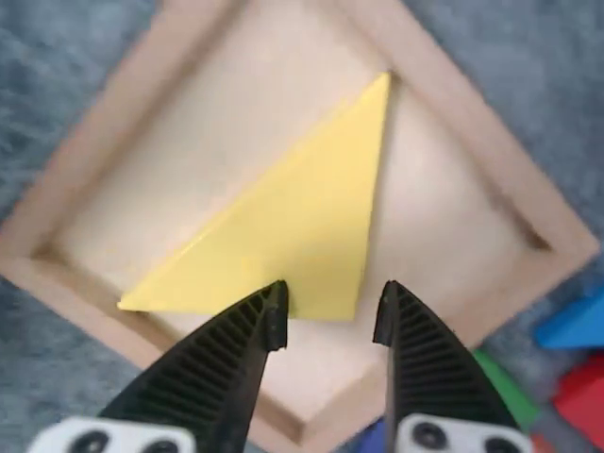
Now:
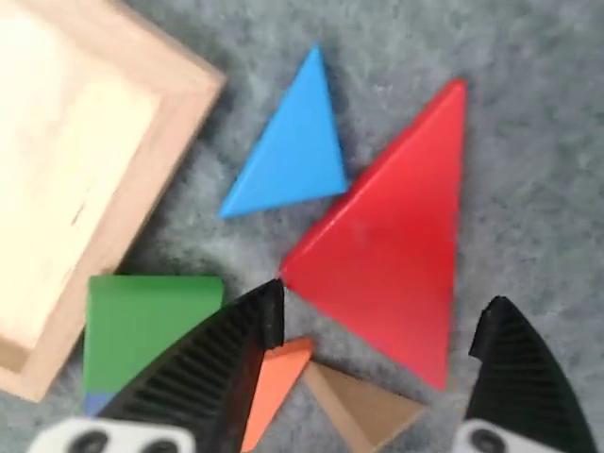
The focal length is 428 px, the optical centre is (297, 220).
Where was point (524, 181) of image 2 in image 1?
out of view
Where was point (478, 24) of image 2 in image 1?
out of view
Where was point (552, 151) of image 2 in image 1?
out of view
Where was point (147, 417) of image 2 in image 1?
on the gripper
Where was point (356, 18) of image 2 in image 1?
out of view
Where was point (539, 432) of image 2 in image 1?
on the gripper
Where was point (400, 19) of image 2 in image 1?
out of view
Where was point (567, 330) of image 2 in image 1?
out of view
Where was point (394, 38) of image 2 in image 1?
out of view
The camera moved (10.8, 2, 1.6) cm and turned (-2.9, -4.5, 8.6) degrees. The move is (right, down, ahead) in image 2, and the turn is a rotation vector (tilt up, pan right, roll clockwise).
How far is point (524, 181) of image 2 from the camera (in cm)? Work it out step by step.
Same point in image 1: out of view, so can't triangulate
Estimated depth ≈ 11.3 cm
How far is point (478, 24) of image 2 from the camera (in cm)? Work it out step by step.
Same point in image 1: out of view, so can't triangulate
Estimated depth ≈ 9.7 cm
